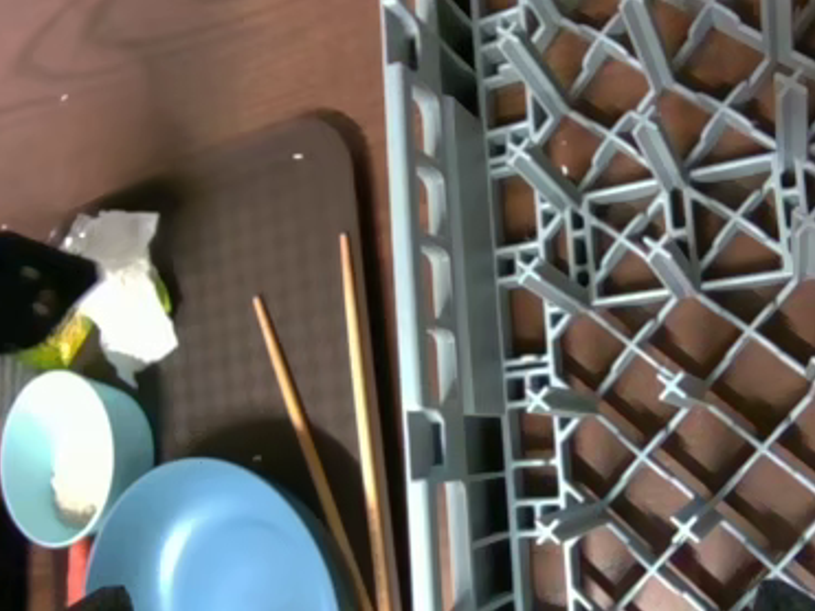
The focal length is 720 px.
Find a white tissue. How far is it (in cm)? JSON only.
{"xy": [110, 236], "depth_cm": 48.7}
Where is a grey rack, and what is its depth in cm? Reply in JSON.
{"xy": [545, 163], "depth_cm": 32.1}
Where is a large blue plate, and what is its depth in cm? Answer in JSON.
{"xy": [218, 554], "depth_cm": 46.7}
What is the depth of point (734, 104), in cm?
33.5
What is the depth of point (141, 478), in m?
0.437
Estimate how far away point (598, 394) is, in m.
0.356
